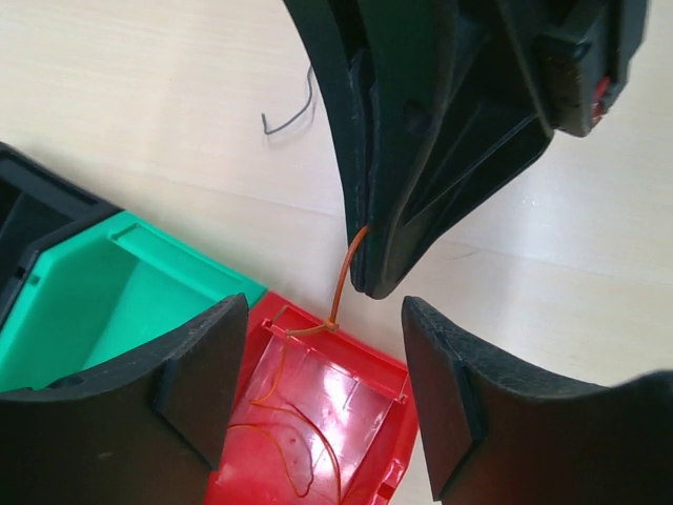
How far off is point (180,321) from whoever took this picture in centimeters? Round it. -> 31 centimeters
In this image, which is closer: point (649,85) or point (123,41)? -> point (649,85)
What distance is there between point (189,215) and point (649,85) in centimeters? Round it. -> 34 centimeters
Quick one: depth of point (284,99) in centimeters? Round it. -> 31 centimeters
For this image, determine the depth of point (189,215). I need it in centimeters. Round it. -> 32 centimeters
How far is point (253,467) from where the picture was taken in centimeters? Round it. -> 29 centimeters
